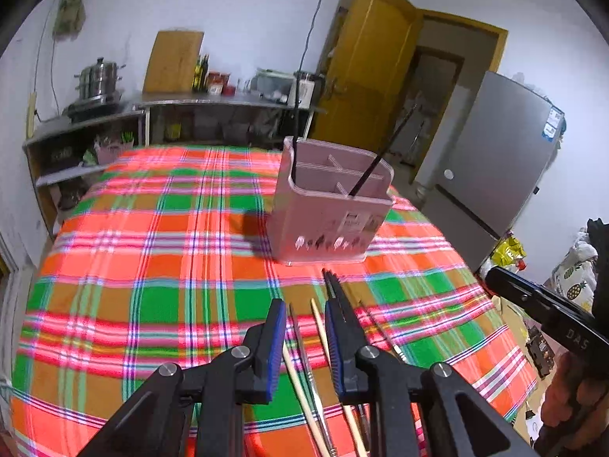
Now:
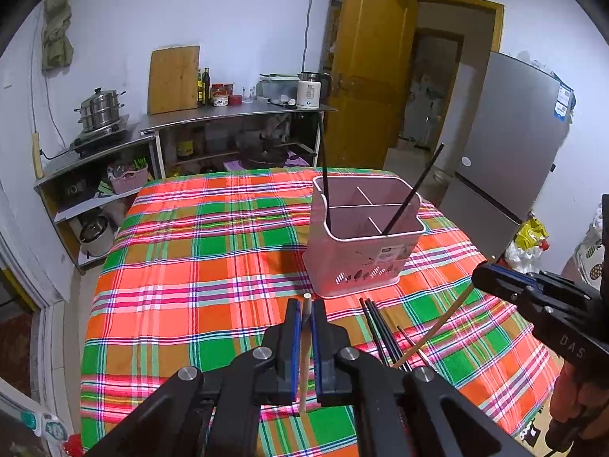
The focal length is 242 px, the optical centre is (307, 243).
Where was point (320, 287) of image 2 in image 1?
[280, 253]
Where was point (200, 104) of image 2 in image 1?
[194, 90]
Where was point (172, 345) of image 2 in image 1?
[117, 287]
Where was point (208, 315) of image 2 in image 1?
[159, 263]
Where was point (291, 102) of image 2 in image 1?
[283, 99]
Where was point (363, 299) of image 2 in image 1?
[325, 270]
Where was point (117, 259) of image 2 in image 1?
[85, 206]
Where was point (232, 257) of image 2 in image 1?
[195, 213]
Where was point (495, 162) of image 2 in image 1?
[478, 176]
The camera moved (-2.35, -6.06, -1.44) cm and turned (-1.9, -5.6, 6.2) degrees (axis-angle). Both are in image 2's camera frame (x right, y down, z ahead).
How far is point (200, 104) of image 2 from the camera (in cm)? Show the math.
Same point in image 1: (194, 90)
Lens distortion: too large to triangulate
Depth by eye: about 126.1 cm
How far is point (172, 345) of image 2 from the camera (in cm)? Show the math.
Same point in image 1: (117, 287)
Lens distortion: too large to triangulate
Depth by eye: about 24.7 cm
